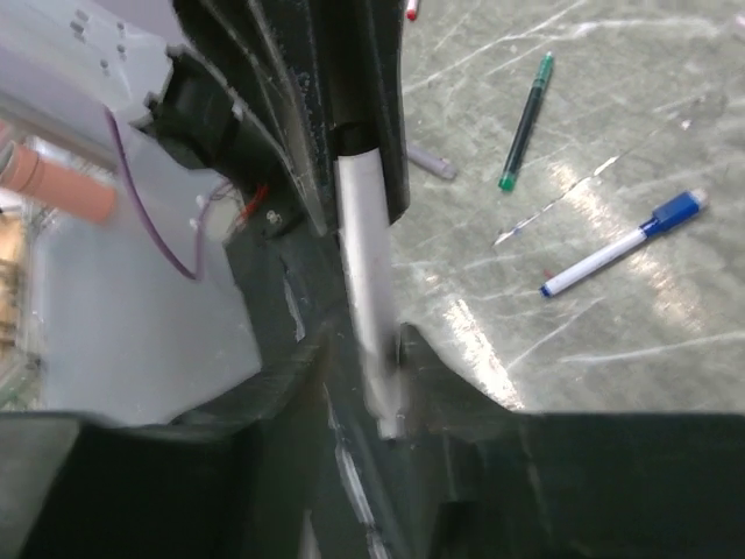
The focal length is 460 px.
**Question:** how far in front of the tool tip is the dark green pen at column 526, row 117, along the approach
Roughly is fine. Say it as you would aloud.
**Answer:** twenty-four centimetres

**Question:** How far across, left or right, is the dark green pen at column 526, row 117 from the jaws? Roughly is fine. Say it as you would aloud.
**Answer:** right twelve centimetres

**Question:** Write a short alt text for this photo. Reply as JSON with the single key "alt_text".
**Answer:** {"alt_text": "A gripper near a grey marbled surface with pens and markers scattered on it."}

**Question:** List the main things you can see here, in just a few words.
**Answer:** Pens, markers, gripper, marbled surface, purple wire

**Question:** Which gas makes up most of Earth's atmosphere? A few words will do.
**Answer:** Nitrogen

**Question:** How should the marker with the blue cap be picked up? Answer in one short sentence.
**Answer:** Grip it gently around the middle of its white body, keeping the cap on.

